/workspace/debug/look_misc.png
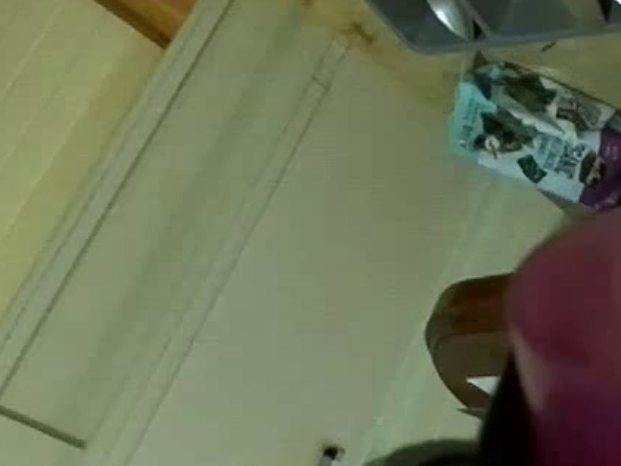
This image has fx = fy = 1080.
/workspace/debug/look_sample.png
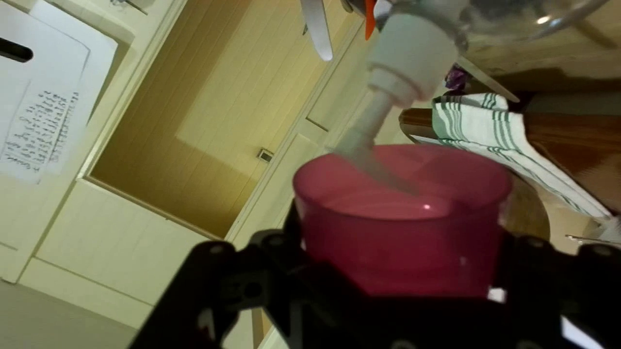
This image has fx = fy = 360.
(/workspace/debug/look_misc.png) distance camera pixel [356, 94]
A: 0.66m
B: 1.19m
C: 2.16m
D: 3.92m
C
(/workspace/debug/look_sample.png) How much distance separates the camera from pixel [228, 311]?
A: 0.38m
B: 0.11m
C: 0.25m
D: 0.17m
B
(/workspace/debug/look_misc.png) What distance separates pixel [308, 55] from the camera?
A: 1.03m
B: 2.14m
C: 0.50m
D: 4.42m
B
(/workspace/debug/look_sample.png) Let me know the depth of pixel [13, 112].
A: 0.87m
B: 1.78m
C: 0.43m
B
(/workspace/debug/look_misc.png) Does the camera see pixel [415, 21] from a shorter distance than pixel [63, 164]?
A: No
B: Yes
B
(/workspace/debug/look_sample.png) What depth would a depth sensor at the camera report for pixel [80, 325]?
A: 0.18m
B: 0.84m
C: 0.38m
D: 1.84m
D
